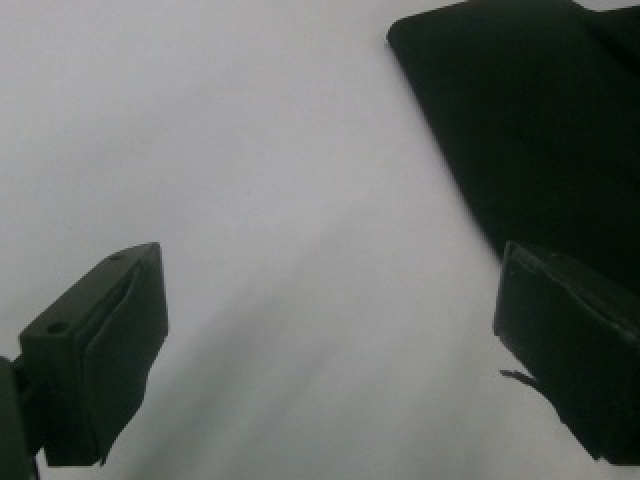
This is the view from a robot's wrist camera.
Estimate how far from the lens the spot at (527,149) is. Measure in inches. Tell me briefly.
The camera is 7.9 in from the spot at (527,149).
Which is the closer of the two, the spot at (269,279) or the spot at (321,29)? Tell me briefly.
The closer one is the spot at (269,279).
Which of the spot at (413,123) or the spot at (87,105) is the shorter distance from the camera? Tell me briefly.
Looks like the spot at (87,105).
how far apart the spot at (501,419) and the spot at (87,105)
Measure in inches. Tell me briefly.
Estimated: 7.3 in.
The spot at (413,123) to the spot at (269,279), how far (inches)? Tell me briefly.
I'd say 4.0 in.
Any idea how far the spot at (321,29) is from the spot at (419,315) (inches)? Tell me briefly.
Approximately 5.8 in.
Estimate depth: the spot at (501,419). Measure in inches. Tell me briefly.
It's 5.5 in away.
